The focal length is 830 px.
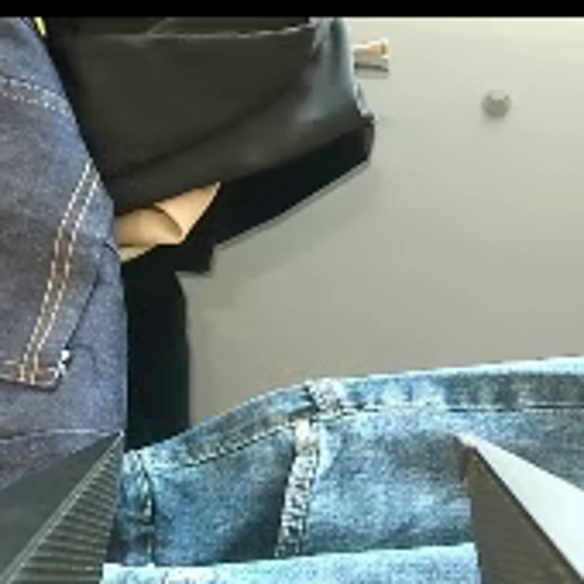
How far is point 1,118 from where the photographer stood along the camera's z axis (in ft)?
1.14

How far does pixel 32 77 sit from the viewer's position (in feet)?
1.18

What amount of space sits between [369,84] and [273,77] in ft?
0.27

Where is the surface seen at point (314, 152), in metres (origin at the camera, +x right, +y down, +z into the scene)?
(0.012, -0.075, 0.446)

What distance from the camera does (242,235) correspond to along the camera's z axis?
1.445 feet

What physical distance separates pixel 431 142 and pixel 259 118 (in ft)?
0.32

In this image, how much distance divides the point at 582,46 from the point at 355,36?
0.400 ft

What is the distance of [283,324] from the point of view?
0.42 m

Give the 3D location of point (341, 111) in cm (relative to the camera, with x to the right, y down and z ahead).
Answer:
(2.5, -9.1, 42.0)

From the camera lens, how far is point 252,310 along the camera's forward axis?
426 millimetres

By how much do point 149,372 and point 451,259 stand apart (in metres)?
0.16

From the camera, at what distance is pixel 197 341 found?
16.70 inches

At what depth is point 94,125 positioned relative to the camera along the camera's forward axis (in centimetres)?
39.2

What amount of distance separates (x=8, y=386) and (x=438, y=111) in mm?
260

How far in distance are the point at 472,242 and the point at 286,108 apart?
114mm

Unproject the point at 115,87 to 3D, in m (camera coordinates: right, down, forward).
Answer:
(-0.083, -0.096, 0.389)

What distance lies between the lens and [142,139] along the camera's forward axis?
0.40m

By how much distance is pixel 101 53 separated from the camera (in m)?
0.39
